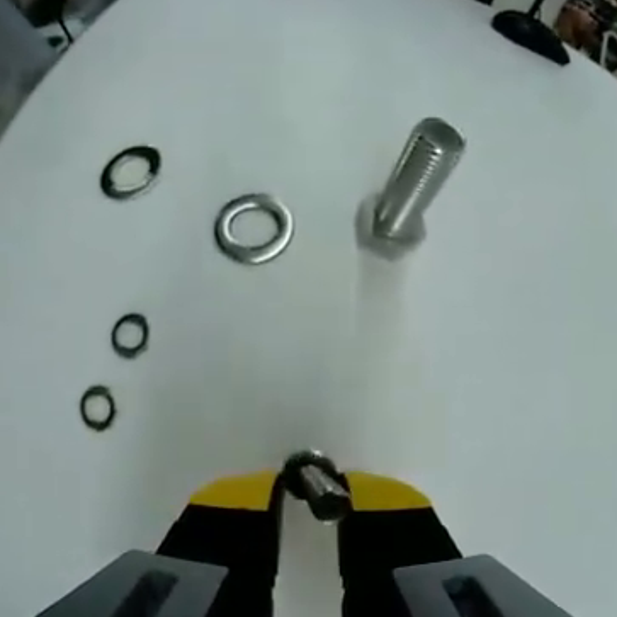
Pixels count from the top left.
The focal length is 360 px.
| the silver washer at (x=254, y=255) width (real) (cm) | 3.5 |
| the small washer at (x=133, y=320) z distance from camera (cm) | 14.1 |
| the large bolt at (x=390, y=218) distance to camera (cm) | 14.1 |
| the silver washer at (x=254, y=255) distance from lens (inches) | 6.0 |
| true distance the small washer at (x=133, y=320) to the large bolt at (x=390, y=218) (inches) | 4.5 |
